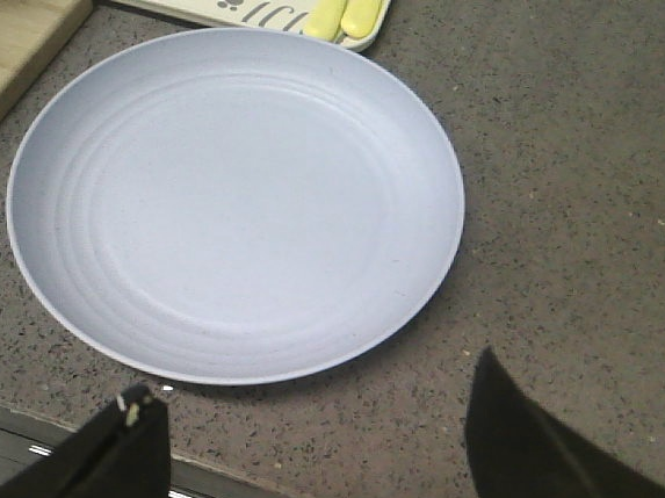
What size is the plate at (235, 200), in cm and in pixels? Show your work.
Actual size ~ 22.5 cm
Opposite edges: (6, 206), (463, 206)
Size in the image = 463 - 6 = 457 px
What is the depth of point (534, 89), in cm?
38.2
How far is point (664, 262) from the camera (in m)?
0.31
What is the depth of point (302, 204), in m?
0.32
